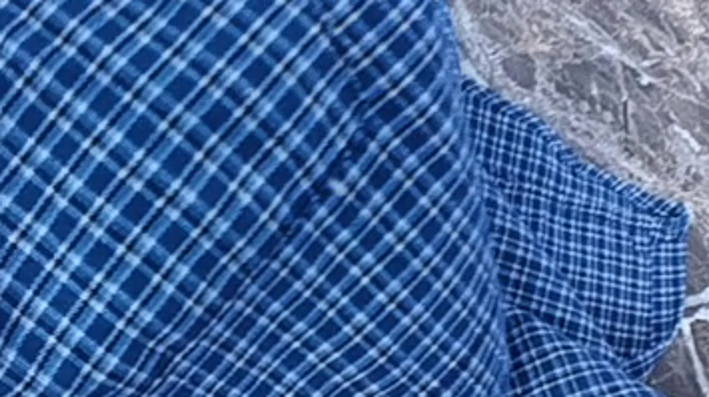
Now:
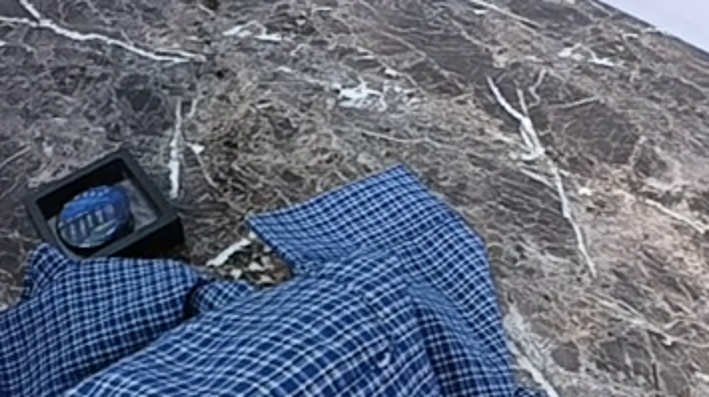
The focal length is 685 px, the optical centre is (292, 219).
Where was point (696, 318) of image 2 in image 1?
[678, 63]
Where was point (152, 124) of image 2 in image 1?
out of view
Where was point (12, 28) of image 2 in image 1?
out of view
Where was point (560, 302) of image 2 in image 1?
[518, 6]
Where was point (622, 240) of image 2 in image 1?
out of view
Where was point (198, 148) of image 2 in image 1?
out of view
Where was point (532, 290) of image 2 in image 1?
out of view
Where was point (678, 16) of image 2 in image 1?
out of view
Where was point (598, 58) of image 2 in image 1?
out of view
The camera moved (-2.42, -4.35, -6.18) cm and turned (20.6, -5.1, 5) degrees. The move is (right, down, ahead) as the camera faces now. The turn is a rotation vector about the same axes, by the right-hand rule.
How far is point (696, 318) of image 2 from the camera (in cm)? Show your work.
Match in image 1: (678, 63)
Lens distortion: too large to triangulate
Depth by eye ≈ 32.7 cm
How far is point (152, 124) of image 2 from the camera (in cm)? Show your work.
Match in image 1: out of view, so can't triangulate
Depth by eye ≈ 43.5 cm
